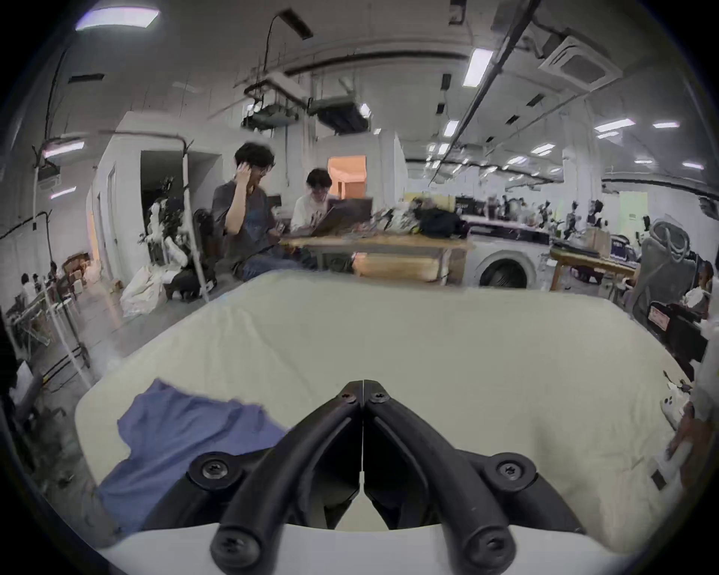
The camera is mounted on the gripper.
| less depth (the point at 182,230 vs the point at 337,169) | the point at 182,230 |
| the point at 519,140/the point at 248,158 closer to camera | the point at 248,158 |
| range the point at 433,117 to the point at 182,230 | 8.1 m |
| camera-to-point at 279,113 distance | 3.7 m |
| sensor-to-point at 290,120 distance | 4.2 m |
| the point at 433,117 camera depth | 5.7 m |
